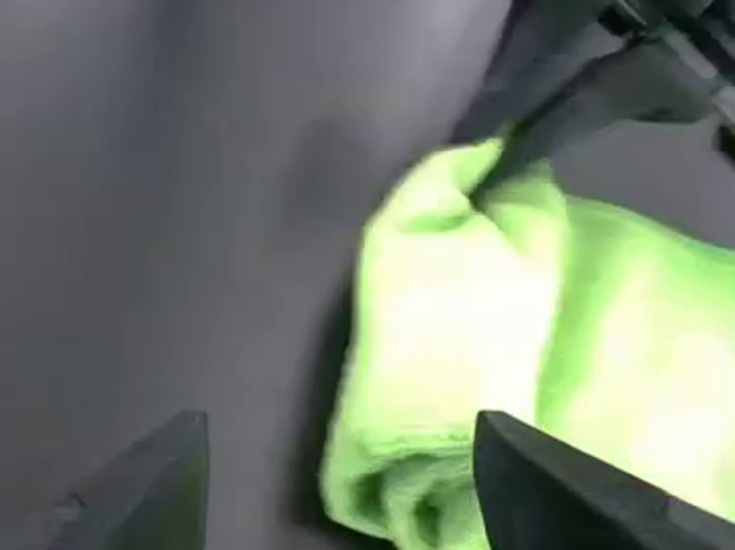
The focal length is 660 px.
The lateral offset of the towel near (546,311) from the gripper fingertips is 7.2 centimetres right.
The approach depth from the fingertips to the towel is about 9.3 centimetres.
